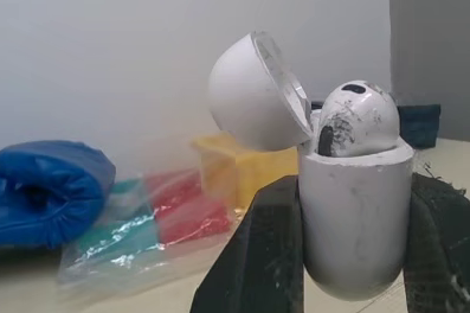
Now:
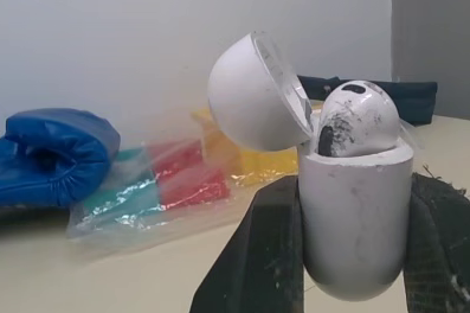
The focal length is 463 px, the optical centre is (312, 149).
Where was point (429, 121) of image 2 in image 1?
[433, 144]
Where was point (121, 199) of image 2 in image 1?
[117, 238]
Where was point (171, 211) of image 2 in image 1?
[170, 250]
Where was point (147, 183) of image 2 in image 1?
[145, 219]
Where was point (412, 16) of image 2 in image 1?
[411, 38]
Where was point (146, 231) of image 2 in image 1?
[143, 273]
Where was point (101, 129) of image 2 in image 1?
[95, 163]
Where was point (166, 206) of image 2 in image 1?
[165, 245]
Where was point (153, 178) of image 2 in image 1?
[151, 214]
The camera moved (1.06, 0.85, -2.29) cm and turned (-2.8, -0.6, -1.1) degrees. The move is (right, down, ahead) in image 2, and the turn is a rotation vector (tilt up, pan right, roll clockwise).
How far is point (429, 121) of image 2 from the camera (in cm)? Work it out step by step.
In image 1: (433, 144)
Lens distortion: small
Corrected for the turn = (433, 144) rotated by (2.8, 0.6, 1.1) degrees = (439, 124)
Parallax in x = 439 - 429 = 10 px
Pixels from centre = 439 - 312 = 127 px
Depth = (focal length * move right - pixels from centre * move ahead) / parallax = (463 * 1.06 - 127 * (-2.29)) / 10 = (490.78 - (-290.83)) / 10 = 781.61 / 10 = 78.2 cm
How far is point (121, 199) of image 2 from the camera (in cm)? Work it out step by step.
In image 1: (117, 238)
Lens distortion: small
Corrected for the turn = (117, 238) rotated by (2.8, 0.6, 1.1) degrees = (123, 211)
Parallax in y = 211 - 199 = 12 px
Pixels from centre = 211 - 149 = 62 px
Depth = (focal length * move down - pixels from centre * move ahead) / parallax = (463 * 0.85 - 62 * (-2.29)) / 12 = (393.55 - (-141.98)) / 12 = 535.53 / 12 = 44.6 cm
